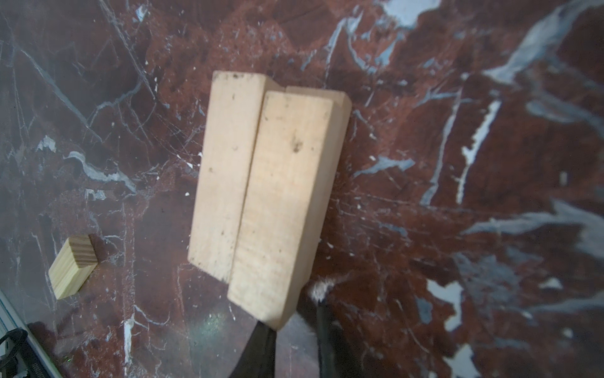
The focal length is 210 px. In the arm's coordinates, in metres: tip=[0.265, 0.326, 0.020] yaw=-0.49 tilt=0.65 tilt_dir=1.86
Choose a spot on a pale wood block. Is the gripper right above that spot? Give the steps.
Pale wood block: at (303, 123)
Where the gripper would land: (301, 301)
Error right in the picture ≈ 0.016 m
Error up in the picture ≈ 0.071 m
Picture right, in the arm's axes = (cos(yaw), sin(yaw)) = (cos(-0.49), sin(-0.49)) = (0.882, -0.471)
Picture up, in the arm's axes = (-sin(yaw), cos(yaw)) = (0.471, 0.882)
Move = error right × picture right + error up × picture up = 0.016 × (0.882, -0.471) + 0.071 × (0.471, 0.882) = (0.048, 0.055) m
Goal = tip + move = (0.265, 0.326) + (0.048, 0.055) = (0.313, 0.381) m
Length of the move = √(0.048² + 0.055²) = 0.073 m
Lined up (within 0.02 m)? 0.073 ≥ 0.02, so no
